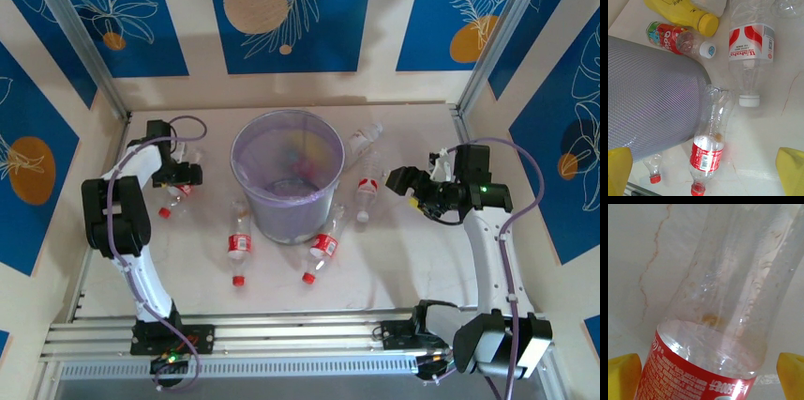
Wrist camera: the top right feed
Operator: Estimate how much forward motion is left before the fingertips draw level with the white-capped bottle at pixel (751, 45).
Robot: It's 16.6 cm.
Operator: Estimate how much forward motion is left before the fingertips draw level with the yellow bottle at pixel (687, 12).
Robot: It's 29.9 cm.
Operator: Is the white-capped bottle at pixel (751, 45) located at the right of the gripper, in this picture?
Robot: yes
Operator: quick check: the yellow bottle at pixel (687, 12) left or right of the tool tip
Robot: Looks like left.
